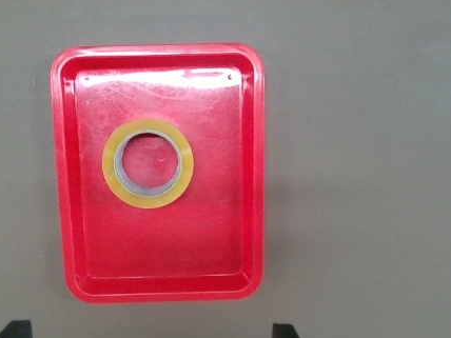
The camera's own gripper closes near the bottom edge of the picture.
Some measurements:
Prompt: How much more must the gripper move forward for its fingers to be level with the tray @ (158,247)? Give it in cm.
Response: 39.7 cm

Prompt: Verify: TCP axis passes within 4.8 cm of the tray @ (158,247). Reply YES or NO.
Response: NO

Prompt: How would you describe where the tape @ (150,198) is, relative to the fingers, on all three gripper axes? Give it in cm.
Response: 2.6 cm to the left / 0.3 cm up / 34.4 cm forward

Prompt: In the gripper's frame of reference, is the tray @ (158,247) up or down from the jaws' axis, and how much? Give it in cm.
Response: 7.4 cm down

